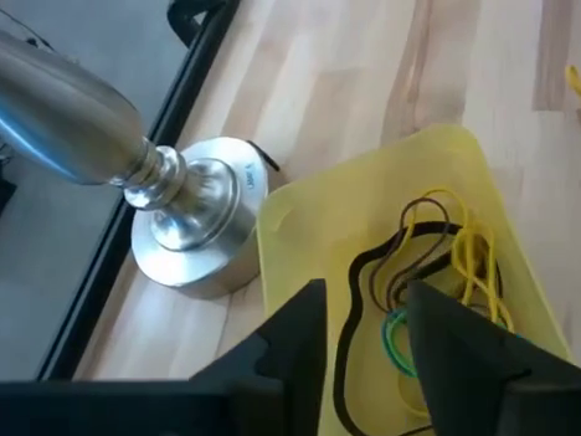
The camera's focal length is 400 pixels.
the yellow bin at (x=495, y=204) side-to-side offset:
0.068 m to the right.
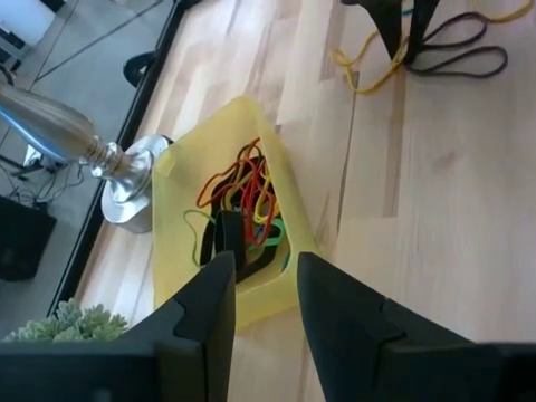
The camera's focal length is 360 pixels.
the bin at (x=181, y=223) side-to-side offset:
0.064 m to the left.
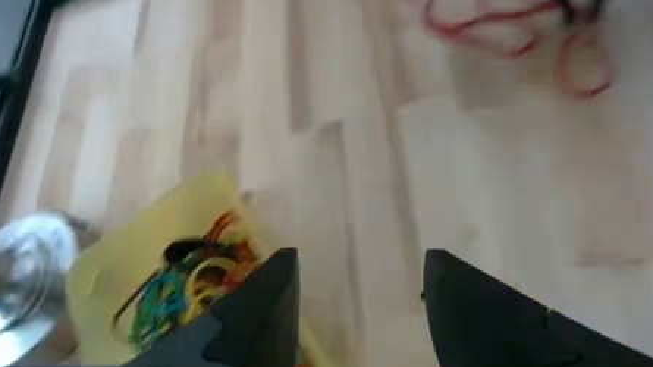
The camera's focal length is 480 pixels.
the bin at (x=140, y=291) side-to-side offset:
0.135 m to the left.
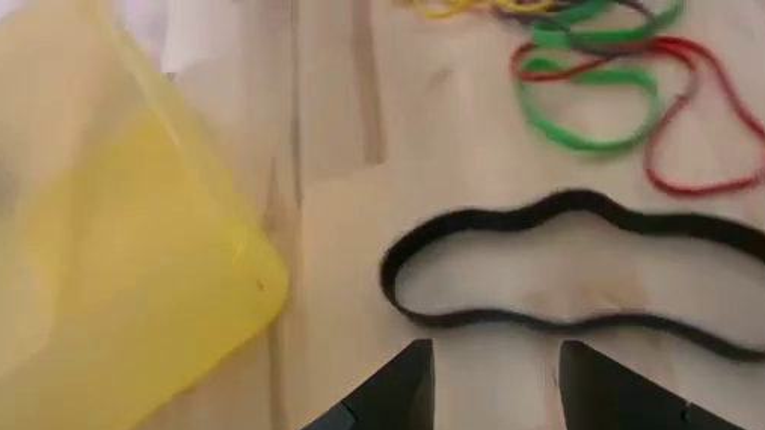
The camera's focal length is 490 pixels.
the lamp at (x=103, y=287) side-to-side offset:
0.174 m to the left.
